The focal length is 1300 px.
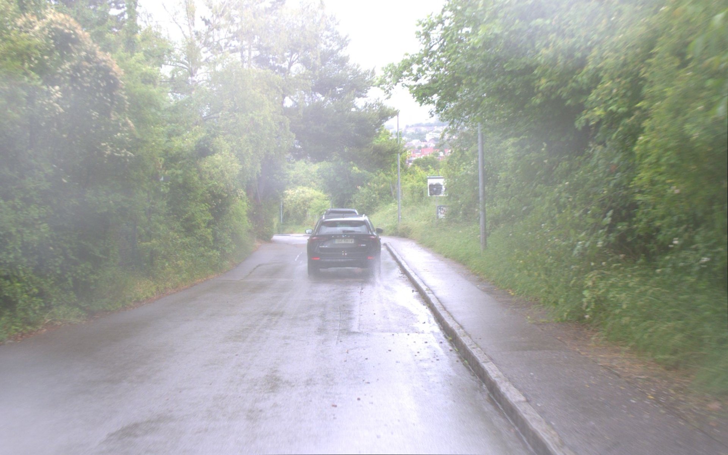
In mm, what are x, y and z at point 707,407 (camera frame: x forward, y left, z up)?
(9313, -2478, -1313)

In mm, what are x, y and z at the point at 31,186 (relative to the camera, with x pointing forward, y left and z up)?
(16429, 4174, 456)

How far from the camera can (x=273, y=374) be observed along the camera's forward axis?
12.7m

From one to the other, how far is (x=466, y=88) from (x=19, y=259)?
10.0m

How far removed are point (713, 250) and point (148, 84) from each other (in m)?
10.2

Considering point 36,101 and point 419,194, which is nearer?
point 36,101

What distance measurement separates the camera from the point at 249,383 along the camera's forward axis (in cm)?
1181

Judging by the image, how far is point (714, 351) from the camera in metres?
10.3

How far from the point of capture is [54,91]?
50.0ft

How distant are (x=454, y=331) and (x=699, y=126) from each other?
893 centimetres

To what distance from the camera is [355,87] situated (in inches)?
2395

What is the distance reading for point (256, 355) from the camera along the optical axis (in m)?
14.2

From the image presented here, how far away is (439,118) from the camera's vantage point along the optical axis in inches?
952

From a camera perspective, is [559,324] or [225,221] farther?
[225,221]

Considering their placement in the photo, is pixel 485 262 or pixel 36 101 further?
pixel 485 262

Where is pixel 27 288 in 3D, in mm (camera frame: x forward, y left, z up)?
(15726, 4047, -793)

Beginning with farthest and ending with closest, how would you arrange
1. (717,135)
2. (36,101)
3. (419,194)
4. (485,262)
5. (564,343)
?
1. (419,194)
2. (485,262)
3. (36,101)
4. (564,343)
5. (717,135)

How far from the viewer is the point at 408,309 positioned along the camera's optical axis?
20.0 m

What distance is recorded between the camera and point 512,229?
29.2 meters

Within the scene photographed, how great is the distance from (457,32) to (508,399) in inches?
552

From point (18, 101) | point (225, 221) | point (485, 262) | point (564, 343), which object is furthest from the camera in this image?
point (225, 221)

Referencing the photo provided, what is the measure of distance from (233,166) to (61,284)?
13.7 m

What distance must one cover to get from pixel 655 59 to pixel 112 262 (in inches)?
432
